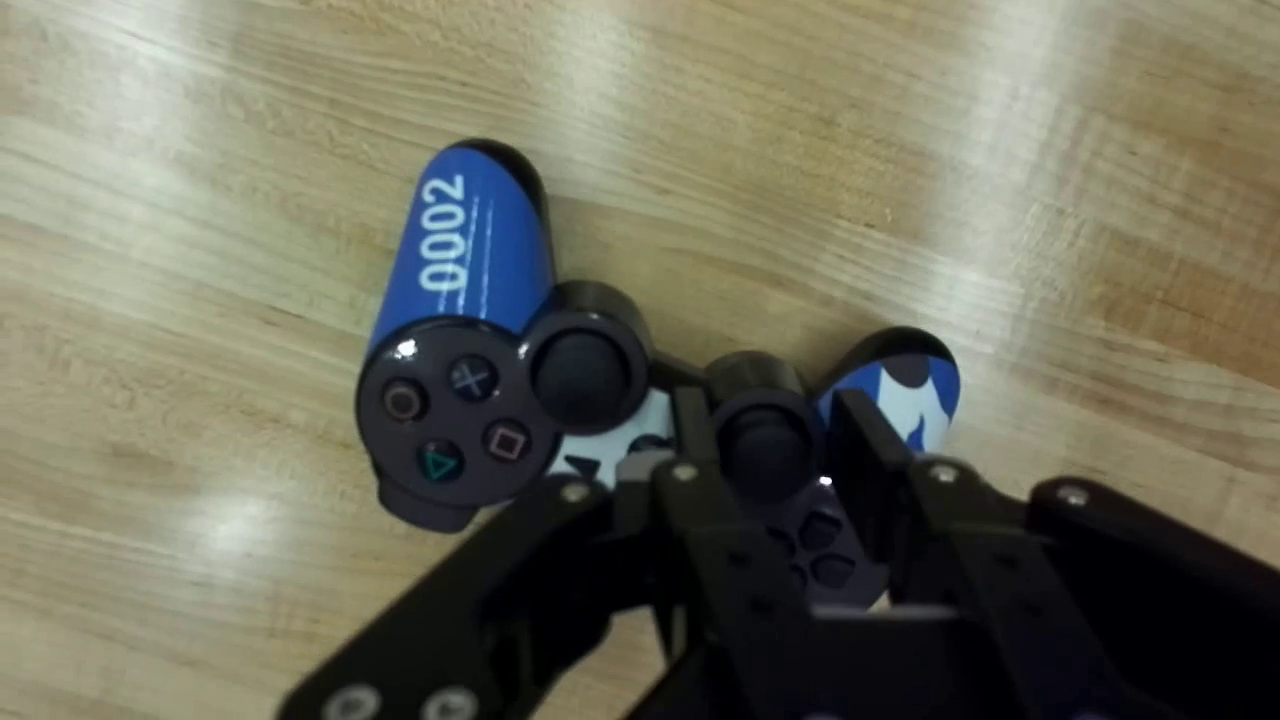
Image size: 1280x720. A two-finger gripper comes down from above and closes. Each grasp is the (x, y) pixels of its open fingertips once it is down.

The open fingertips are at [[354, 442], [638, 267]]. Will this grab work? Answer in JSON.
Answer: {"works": true}

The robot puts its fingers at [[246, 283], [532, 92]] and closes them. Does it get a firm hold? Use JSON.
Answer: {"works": false, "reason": "slips"}

